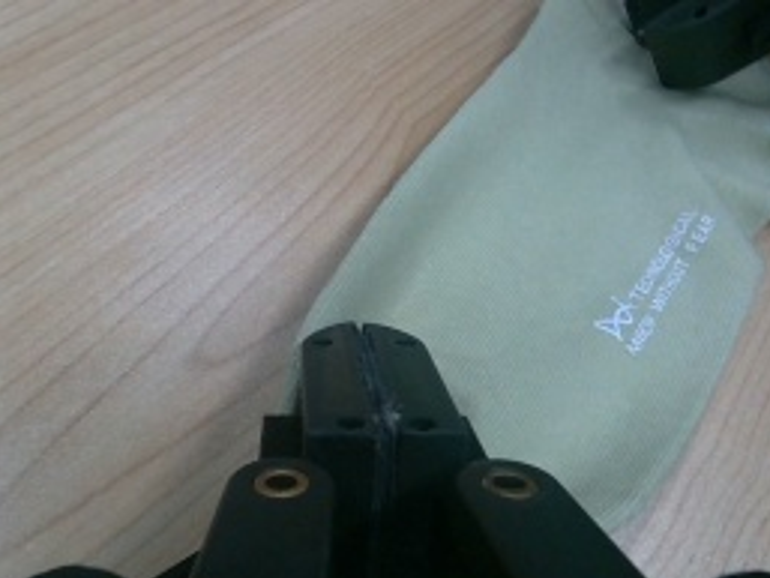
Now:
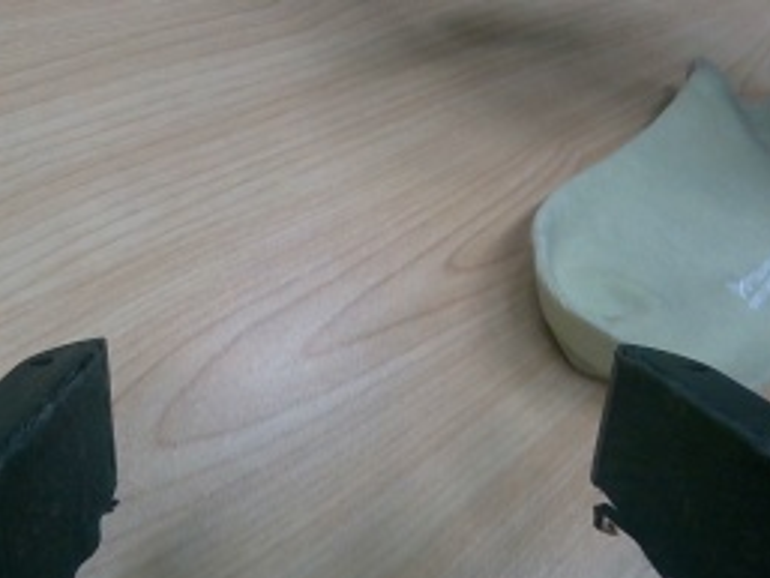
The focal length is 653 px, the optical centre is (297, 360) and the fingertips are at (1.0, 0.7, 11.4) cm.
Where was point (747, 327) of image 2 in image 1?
[628, 387]
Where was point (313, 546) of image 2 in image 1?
out of view
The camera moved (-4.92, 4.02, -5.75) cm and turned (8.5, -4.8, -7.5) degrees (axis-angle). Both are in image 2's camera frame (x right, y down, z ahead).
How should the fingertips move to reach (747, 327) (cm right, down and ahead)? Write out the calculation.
In image 1: (628, 387)
Lens distortion: small
Corrected for the turn = (628, 387) rotated by (-8.5, 4.8, 7.5) degrees = (695, 539)
Parallax in y = 539 - 327 = 212 px
Pixels from centre = 539 - 360 = 179 px
Depth = (focal length * move down - pixels from centre * move ahead) / parallax = (653 * 4.02 - 179 * (-5.75)) / 212 = (2625.06 - (-1029.25)) / 212 = 3654.31 / 212 = 17.2 cm
Right of the camera ≈ 12.0 cm
Down from the camera ≈ -0.9 cm
Offset = (right, down, depth) - fingertips = (12.0, -0.9, 17.2) - (1.0, 0.7, 11.4) = (11.0, -1.6, 5.8) cm
Would the fingertips close on that exact spot? no
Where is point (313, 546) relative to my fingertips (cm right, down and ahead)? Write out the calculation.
In image 1: out of view, so can't triangulate
Depth by eye ≈ 12.2 cm
Right of the camera = (x - centre x) * depth / focal length = (313 - 297) * 12.2 / 653 = 0.3 cm
Down from the camera = (y - centre y) * depth / focal length = (546 - 360) * 12.2 / 653 = 3.5 cm
Offset = (right, down, depth) - fingertips = (0.3, 3.5, 12.2) - (1.0, 0.7, 11.4) = (-0.7, 2.8, 0.8) cm
Would the fingertips close on that exact spot? no
